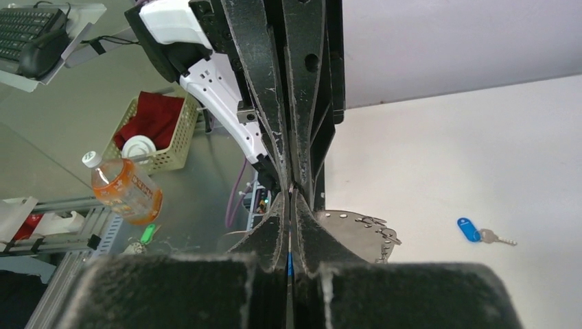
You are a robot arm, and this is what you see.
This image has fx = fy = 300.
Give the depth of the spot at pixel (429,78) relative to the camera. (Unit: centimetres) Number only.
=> 76.3
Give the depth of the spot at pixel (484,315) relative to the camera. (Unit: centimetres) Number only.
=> 2.9
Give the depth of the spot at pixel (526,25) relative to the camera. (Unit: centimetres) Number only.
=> 64.8
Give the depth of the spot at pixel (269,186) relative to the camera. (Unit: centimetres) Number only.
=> 55.3
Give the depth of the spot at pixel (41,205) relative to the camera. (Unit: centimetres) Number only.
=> 80.8
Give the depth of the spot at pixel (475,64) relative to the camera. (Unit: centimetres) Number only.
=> 72.5
